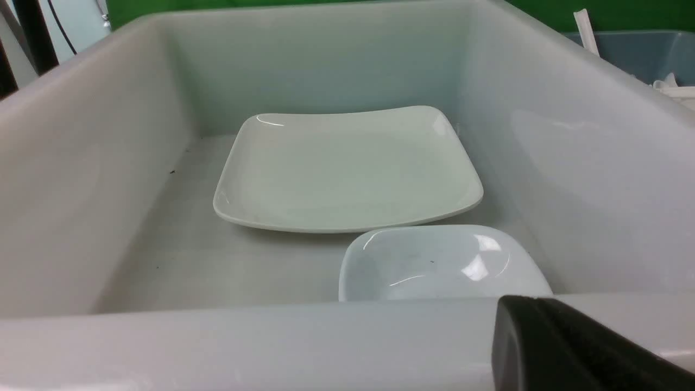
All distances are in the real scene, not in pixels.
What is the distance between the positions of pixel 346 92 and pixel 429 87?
3.92 inches

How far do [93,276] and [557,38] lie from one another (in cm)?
40.2

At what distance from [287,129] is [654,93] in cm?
37.0

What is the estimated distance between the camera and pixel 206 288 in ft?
1.209

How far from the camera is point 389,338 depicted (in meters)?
0.137

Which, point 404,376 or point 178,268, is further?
point 178,268

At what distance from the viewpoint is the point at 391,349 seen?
0.134 meters

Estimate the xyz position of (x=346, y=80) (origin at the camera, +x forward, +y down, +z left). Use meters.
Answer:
(0.581, -0.143, 0.003)

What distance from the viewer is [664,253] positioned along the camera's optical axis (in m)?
0.255

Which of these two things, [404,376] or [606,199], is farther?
[606,199]

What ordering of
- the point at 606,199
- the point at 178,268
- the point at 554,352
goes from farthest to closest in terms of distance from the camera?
the point at 178,268 → the point at 606,199 → the point at 554,352

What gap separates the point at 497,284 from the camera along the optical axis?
0.316 m

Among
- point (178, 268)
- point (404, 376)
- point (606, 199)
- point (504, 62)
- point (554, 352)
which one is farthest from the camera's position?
point (504, 62)

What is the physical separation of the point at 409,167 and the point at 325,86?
163 mm

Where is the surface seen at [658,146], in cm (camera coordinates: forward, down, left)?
(25.9, -2.9, -16.3)

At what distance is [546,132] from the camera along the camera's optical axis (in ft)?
1.264

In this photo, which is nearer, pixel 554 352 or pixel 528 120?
pixel 554 352

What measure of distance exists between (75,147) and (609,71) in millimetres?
369

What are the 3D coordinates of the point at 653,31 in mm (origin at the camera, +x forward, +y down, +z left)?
(612, -212, -379)

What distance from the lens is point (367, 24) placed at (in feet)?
1.796

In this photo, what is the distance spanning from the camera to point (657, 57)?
2.052 feet

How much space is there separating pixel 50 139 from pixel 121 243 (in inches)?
4.36

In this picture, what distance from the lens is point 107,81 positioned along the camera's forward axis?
0.404m
